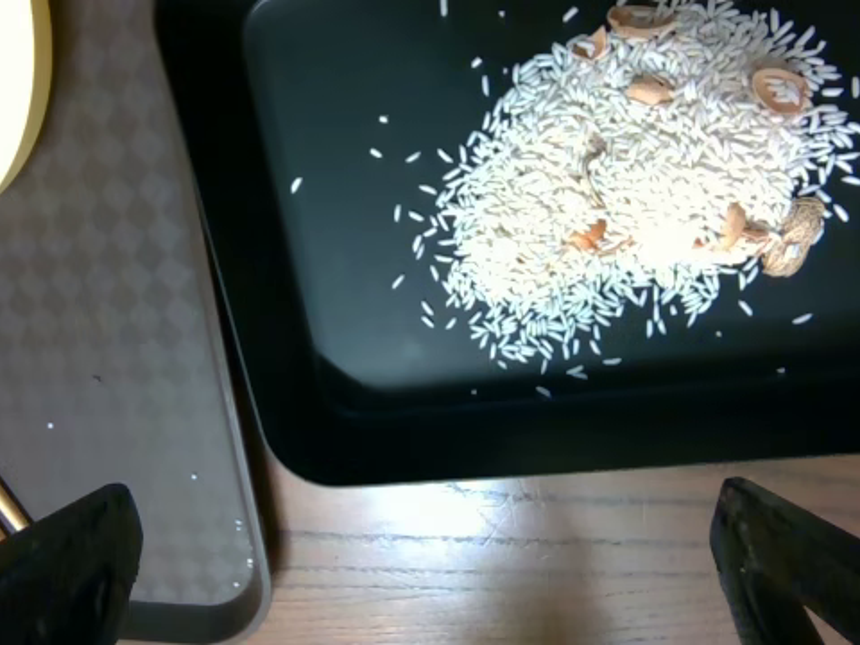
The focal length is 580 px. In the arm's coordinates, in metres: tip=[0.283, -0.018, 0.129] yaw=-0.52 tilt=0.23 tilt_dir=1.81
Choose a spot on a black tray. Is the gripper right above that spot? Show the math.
Black tray: pixel (386, 402)
Going straight down, the gripper lands at: (473, 318)
Offset right in the picture ≈ -0.035 m
Offset up in the picture ≈ -0.039 m
Picture right, in the arm's axes = (cos(yaw), sin(yaw)) = (cos(-0.52), sin(-0.52)) = (0.868, -0.497)
Picture up, in the arm's axes = (-sin(yaw), cos(yaw)) = (0.497, 0.868)
Move = offset right × picture right + offset up × picture up = -0.035 × (0.868, -0.497) + (-0.039) × (0.497, 0.868) = (-0.050, -0.016) m
Goal = tip + move = (0.283, -0.018) + (-0.050, -0.016) = (0.233, -0.034) m
Length of the move = √((-0.050)² + (-0.016)²) = 0.052 m
Lined up (within 0.02 m)? 0.052 ≥ 0.02, so no
